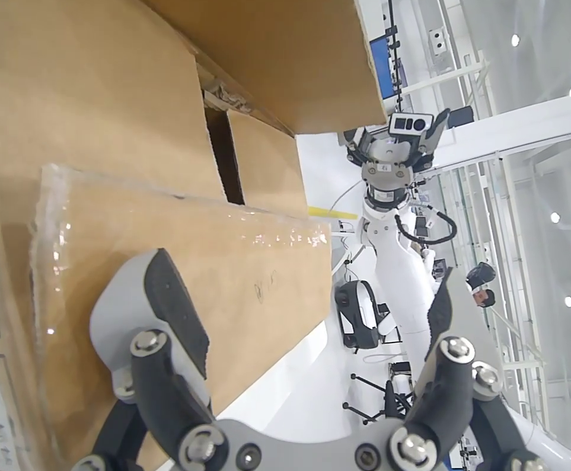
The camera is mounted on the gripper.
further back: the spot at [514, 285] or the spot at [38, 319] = The spot at [514, 285]
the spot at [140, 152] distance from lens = 0.14 metres
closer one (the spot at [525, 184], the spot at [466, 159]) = The spot at [466, 159]
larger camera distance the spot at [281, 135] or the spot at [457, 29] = The spot at [457, 29]
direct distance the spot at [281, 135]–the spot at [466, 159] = 6.96 metres
